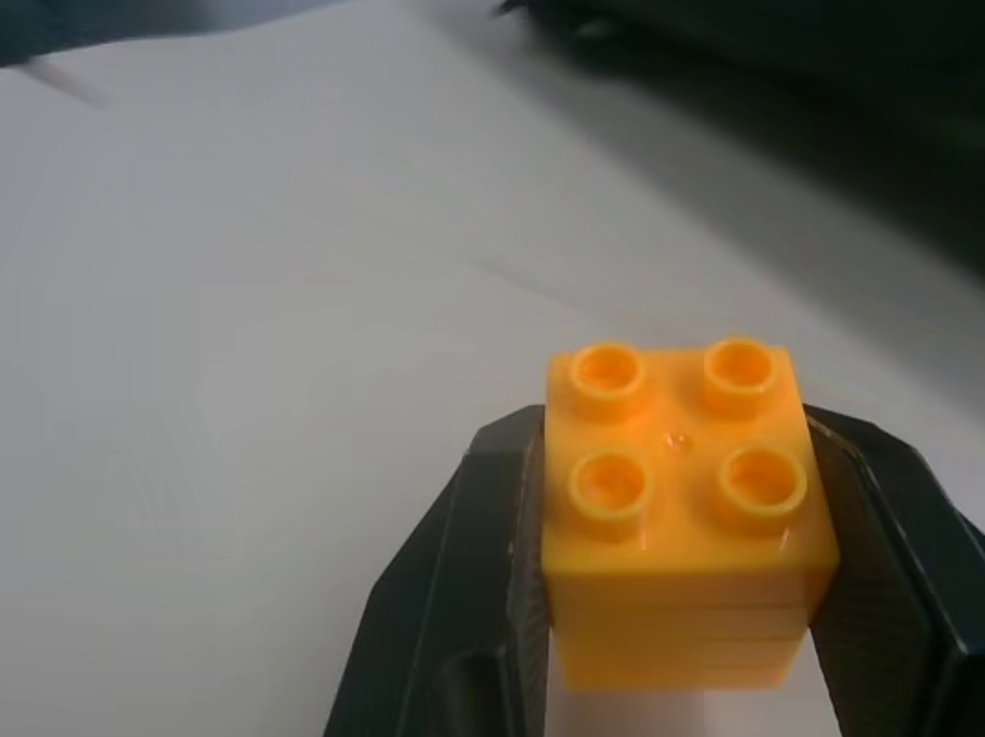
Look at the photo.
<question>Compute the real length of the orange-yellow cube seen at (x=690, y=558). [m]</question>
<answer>I'd say 0.044m.</answer>
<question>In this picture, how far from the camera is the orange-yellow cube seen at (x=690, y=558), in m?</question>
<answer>Estimated at 0.075m.</answer>
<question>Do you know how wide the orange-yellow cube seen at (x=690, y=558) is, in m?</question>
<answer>Best guess: 0.031m.</answer>
